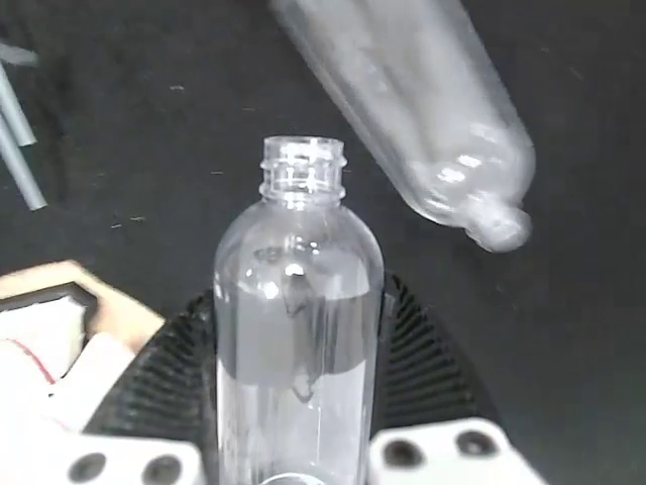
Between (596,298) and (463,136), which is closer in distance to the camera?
(463,136)

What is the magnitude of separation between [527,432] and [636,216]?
12.0cm

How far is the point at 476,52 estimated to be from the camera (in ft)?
0.518

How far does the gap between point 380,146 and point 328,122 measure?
21mm

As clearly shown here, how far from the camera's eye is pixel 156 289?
201 mm

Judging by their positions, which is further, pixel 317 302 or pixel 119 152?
pixel 119 152

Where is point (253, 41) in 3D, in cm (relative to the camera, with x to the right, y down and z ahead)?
(-2.2, -6.8, 16.0)

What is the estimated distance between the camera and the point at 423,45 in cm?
15.2

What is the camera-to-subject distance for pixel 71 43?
0.158 metres

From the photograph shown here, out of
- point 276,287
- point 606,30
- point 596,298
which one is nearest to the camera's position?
point 276,287

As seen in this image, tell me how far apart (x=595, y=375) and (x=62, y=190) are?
0.251 metres

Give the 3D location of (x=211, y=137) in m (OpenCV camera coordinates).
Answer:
(-0.040, -0.038, 0.174)

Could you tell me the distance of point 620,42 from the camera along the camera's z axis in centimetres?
15.8

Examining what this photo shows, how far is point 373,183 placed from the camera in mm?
181

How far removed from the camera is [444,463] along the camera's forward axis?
0.245 ft

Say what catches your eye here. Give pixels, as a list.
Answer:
- clear uncapped plastic bottle [300, 232]

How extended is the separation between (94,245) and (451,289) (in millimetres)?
153

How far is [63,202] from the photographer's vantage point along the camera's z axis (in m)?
0.185
